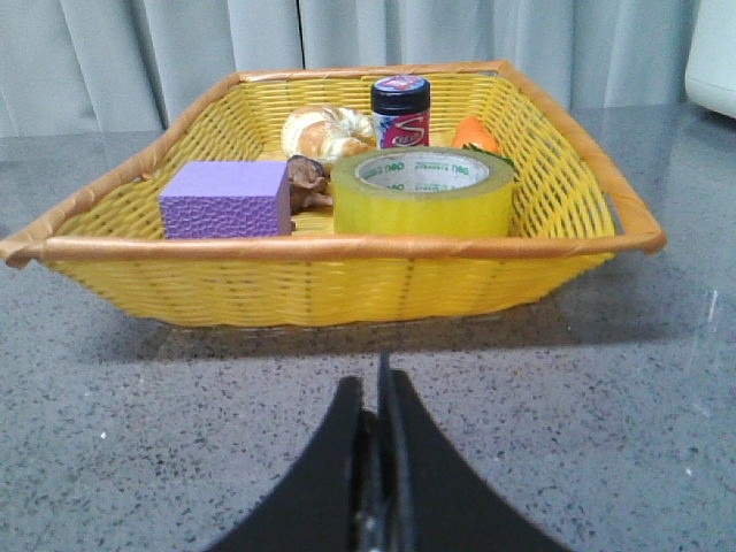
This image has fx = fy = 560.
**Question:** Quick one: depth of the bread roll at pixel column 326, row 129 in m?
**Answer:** 0.481 meters.

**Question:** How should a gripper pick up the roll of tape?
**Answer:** Grip it firmly across its outer sides, or by the ring wall, and lift it straight up.

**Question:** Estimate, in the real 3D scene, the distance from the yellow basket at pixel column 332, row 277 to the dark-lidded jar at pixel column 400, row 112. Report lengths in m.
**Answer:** Best guess: 0.224 meters.

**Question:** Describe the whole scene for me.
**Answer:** A yellow woven basket with a brown rim sits on a speckled grey surface, with pale curtains behind it. Inside are a purple block, a roll of yellowish tape, a small dark jar with a pink label, something like a bread roll, a brown lumpy item and an orange item. The dark tips of a gripper reach in from the bottom of the view.

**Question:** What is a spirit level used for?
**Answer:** It is used to check whether a surface is level or upright.

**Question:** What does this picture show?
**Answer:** It shows a yellow woven basket of assorted small items on a speckled grey surface, with a dark gripper in front of it.

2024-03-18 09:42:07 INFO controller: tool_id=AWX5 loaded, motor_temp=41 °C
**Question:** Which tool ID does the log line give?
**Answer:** AWX5

